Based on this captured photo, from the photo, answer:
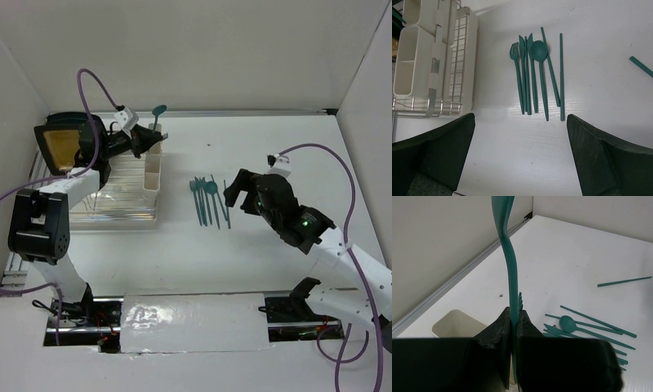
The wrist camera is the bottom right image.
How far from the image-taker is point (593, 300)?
0.44 m

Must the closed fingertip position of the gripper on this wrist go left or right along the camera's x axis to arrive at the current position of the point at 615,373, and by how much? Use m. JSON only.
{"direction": "right", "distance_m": 0.024}

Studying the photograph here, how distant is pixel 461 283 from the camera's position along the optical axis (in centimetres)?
48.5

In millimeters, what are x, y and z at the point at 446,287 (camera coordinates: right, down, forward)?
(-232, -25, 487)

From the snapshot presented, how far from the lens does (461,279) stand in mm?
498

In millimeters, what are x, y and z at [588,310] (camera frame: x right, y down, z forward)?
(175, 39, 423)

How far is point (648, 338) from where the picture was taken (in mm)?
371

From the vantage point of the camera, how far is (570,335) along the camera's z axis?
1.226ft

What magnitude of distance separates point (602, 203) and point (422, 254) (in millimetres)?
676

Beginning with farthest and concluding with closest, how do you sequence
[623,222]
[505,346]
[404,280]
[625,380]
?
[623,222] → [404,280] → [625,380] → [505,346]

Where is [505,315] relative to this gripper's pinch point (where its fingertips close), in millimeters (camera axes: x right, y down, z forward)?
(-7, -1, -24)

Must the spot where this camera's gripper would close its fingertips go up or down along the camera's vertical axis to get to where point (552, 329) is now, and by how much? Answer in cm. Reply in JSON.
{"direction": "down", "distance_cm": 6.6}

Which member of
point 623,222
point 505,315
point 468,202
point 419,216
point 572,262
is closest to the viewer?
point 505,315

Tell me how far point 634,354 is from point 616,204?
1.861 feet

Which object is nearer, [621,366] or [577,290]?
[621,366]

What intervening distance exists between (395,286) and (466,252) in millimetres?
232

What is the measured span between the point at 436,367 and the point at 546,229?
74.0 cm

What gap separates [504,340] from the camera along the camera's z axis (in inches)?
3.16

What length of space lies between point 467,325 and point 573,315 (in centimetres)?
28.7

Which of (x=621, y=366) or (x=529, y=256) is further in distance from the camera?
(x=529, y=256)

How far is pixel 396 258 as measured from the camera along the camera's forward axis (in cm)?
35.9

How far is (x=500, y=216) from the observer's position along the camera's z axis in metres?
0.09

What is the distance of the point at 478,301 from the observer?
0.44 meters

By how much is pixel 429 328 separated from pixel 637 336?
0.50m

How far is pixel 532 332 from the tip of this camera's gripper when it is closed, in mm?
60

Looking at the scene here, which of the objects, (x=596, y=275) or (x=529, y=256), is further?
(x=529, y=256)

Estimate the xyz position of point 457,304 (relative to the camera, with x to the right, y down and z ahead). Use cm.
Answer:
(-17.8, 2.5, 43.4)
